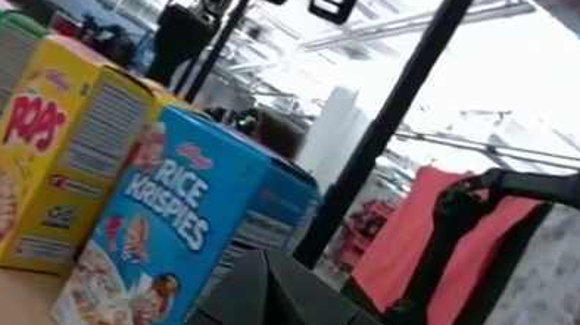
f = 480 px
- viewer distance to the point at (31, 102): 262 millimetres
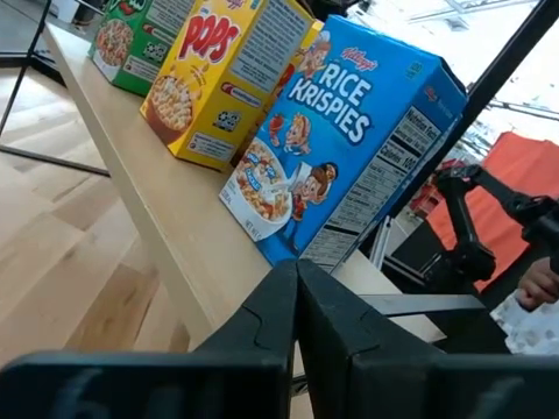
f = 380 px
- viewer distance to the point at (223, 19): 236 millimetres
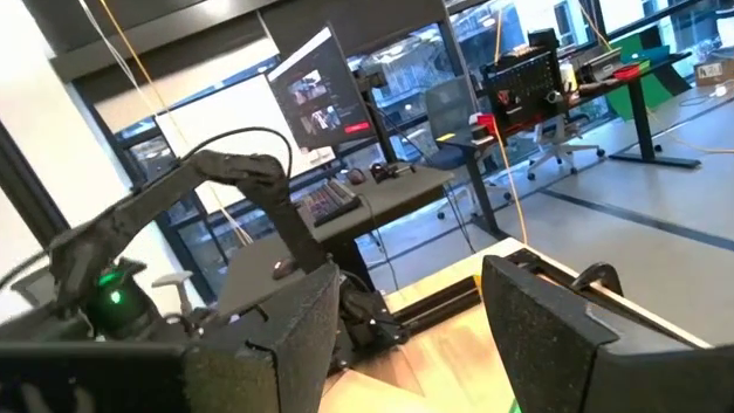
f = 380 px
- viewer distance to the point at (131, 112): 3155 millimetres
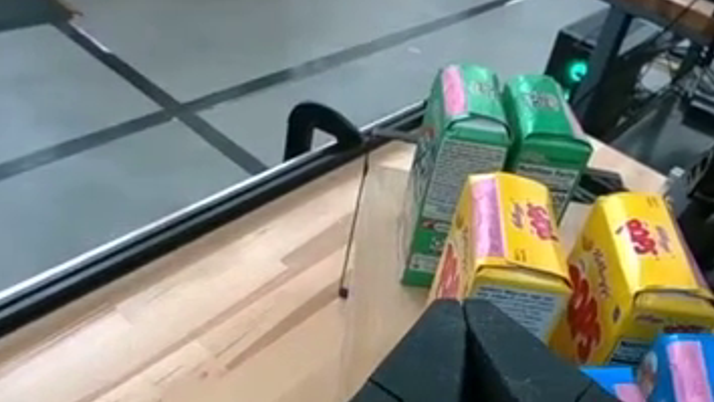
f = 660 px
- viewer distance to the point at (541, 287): 264 millimetres
